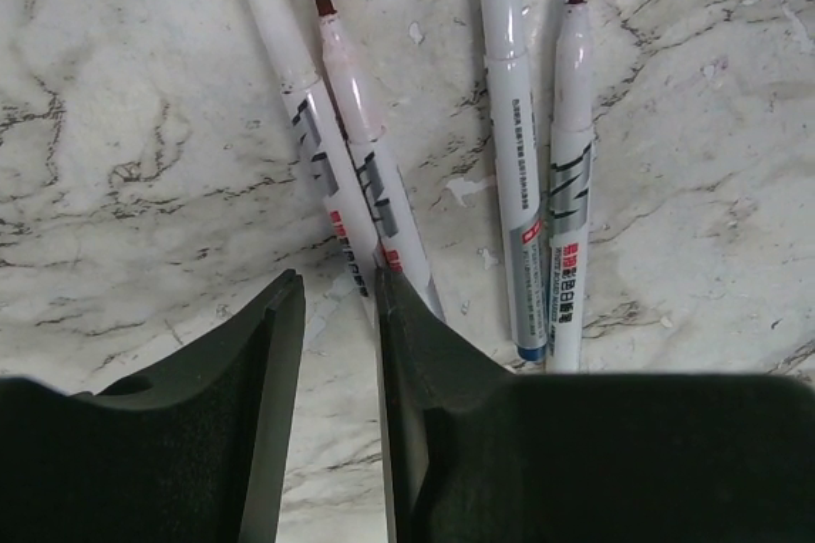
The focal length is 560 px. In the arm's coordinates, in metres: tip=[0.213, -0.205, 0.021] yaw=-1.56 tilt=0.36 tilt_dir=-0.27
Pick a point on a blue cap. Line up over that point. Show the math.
Blue cap: pixel (528, 353)
Where the gripper would land: (335, 260)
Error right in the image ≈ 0.058 m
Error up in the image ≈ -0.034 m
Image right, in the arm's axes = (cos(yaw), sin(yaw)) = (cos(-1.56), sin(-1.56)) = (0.011, -1.000)
Image up, in the arm's axes = (-sin(yaw), cos(yaw)) = (1.000, 0.011)
Move = error right · image right + error up · image up = 0.058 · (0.011, -1.000) + (-0.034) · (1.000, 0.011) = (-0.033, -0.058) m
New position = tip + move = (0.213, -0.205) + (-0.033, -0.058) = (0.180, -0.263) m
Distance to move = √((-0.033)² + (-0.058)²) = 0.067 m
Lined up before the move (within 0.02 m)? 0.067 ≥ 0.02, so no
